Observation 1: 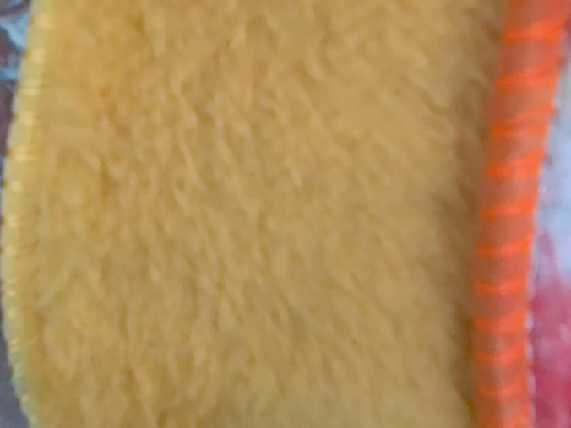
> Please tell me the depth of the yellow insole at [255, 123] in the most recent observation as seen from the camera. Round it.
8 cm
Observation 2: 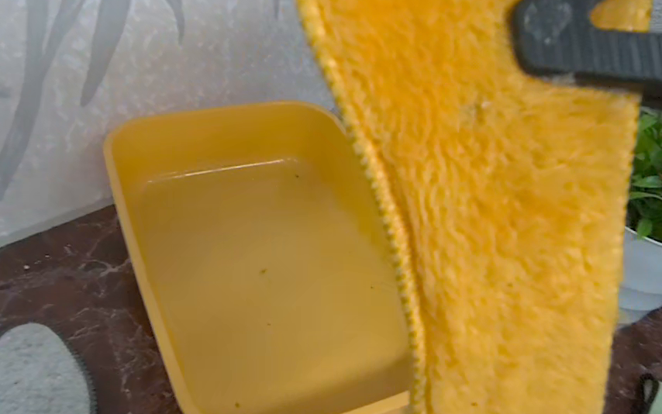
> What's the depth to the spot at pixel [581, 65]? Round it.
12 cm
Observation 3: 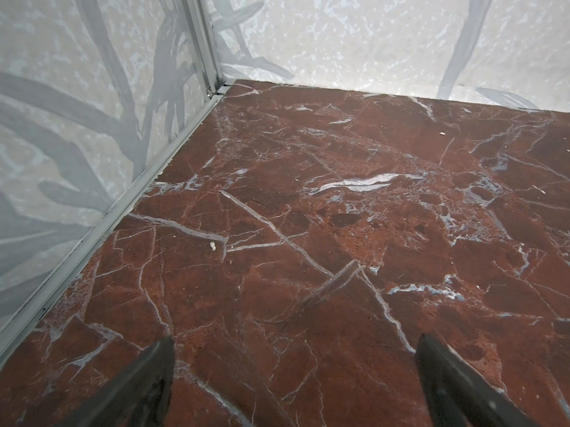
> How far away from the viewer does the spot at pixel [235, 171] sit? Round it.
27 cm
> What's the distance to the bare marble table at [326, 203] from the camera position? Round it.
23 cm
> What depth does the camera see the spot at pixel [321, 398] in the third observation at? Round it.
14 cm
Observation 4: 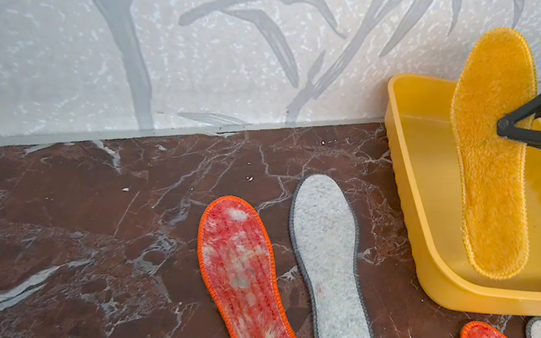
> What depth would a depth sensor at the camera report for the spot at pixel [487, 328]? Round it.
33 cm
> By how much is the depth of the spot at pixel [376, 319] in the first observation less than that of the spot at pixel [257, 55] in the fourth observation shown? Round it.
41 cm
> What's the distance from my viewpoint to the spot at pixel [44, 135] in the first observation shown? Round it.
7 cm
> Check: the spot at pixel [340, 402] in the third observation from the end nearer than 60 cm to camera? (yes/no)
Yes
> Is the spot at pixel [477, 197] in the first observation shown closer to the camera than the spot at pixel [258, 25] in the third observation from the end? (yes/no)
Yes
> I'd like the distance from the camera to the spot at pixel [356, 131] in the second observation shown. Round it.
13 cm
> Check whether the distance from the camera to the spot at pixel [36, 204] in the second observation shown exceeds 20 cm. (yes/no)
Yes
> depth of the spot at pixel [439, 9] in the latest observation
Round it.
50 cm
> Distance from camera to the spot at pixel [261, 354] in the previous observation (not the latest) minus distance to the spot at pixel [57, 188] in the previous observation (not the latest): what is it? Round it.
-10 cm
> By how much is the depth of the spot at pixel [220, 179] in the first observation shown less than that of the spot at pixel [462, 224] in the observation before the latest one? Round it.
13 cm
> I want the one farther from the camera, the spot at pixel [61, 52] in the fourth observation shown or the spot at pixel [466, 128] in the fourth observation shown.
The spot at pixel [61, 52] in the fourth observation shown
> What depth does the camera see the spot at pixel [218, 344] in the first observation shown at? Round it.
8 cm
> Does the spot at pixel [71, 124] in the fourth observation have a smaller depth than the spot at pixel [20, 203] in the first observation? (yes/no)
No
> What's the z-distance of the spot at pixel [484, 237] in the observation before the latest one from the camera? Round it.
20 cm
